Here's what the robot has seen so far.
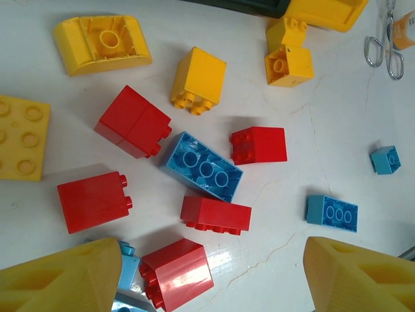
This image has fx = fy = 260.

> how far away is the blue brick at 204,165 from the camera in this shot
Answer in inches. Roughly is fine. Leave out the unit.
8
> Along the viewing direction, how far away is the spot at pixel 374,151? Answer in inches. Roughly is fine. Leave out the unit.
15
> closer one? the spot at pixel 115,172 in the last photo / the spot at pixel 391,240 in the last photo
spot at pixel 115,172 in the last photo
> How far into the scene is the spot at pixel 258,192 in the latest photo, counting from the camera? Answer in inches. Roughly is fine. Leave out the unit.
10
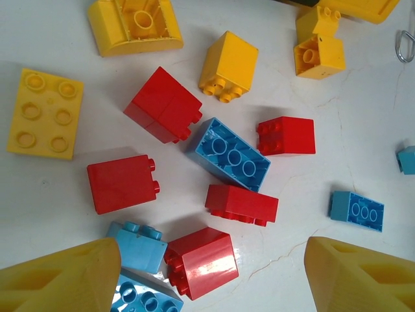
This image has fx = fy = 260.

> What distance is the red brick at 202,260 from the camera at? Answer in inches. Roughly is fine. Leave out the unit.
7
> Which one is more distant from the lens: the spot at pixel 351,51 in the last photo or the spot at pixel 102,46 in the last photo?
spot at pixel 351,51 in the last photo
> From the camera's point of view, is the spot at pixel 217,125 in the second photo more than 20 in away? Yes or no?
no
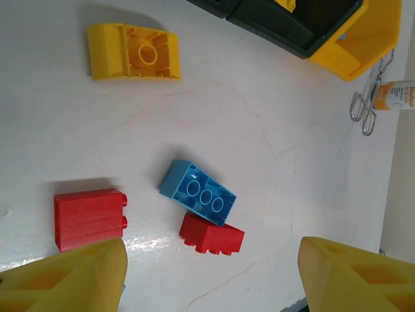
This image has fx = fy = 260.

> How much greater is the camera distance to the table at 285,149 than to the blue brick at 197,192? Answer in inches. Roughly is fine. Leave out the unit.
4
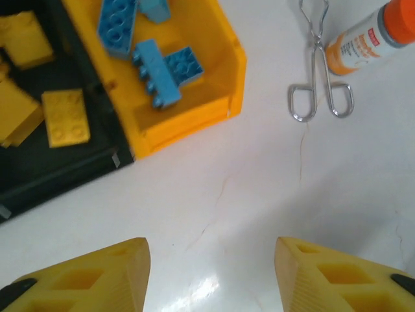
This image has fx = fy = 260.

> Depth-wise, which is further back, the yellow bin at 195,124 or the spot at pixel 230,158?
spot at pixel 230,158
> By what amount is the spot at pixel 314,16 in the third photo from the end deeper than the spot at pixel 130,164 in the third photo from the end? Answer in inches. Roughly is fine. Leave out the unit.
3
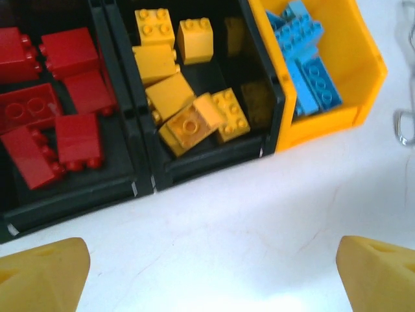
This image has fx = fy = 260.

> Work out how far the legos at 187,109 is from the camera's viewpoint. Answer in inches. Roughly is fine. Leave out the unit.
9
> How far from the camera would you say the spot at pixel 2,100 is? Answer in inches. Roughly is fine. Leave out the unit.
8
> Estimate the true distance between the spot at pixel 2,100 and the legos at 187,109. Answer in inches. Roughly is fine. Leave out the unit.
6
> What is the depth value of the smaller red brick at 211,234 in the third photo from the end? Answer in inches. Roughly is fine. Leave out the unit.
8
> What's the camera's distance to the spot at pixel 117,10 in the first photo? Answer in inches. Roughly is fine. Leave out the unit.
8
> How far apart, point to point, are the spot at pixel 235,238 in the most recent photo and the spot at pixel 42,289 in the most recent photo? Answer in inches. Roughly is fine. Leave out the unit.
8
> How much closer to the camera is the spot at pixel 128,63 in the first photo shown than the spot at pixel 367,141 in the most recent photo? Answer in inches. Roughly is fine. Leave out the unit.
5
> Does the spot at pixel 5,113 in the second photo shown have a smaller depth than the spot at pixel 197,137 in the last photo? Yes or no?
yes
